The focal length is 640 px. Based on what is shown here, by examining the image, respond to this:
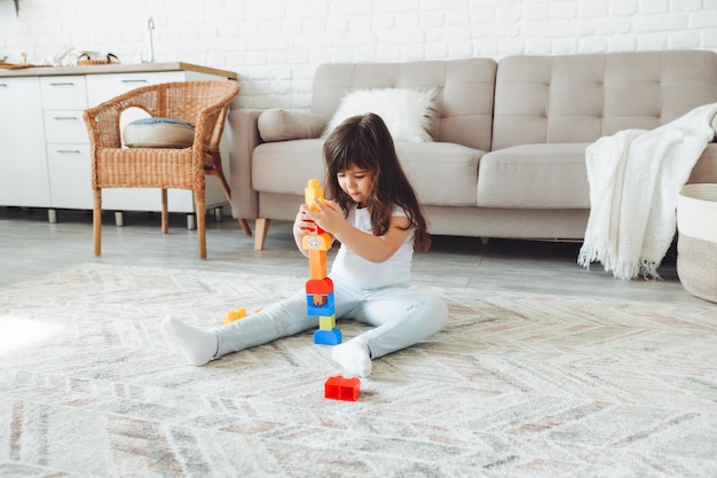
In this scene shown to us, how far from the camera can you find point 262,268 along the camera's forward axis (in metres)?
2.30

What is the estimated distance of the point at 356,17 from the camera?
3.22 meters

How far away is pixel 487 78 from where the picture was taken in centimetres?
284

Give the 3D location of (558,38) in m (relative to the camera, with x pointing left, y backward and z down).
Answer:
(-0.92, -2.96, -0.93)

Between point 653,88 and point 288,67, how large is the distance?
5.82 ft

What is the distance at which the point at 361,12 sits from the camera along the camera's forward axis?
10.5 feet

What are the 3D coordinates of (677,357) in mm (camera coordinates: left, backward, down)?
(-676, -1354, 250)

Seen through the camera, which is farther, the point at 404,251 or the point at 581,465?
the point at 404,251

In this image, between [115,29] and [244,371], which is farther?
[115,29]

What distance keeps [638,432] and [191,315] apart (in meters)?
1.13

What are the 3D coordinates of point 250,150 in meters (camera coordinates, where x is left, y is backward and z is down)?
(0.44, -2.58, -0.36)

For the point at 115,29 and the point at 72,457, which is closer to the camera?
the point at 72,457

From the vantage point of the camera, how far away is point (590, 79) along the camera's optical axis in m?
2.70

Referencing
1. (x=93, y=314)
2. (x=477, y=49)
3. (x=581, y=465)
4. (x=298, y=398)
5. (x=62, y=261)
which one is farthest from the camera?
(x=477, y=49)

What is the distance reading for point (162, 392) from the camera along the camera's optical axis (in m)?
1.19

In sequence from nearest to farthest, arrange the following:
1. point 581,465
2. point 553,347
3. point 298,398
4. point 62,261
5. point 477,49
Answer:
point 581,465 → point 298,398 → point 553,347 → point 62,261 → point 477,49

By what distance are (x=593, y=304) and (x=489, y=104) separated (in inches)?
51.3

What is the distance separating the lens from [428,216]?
2.39m

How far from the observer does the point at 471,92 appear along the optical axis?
284 cm

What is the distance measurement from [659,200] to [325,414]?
1.47 m

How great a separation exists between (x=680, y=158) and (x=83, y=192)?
2.74m

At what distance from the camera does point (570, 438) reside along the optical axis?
991 mm

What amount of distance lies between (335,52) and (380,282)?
204 centimetres
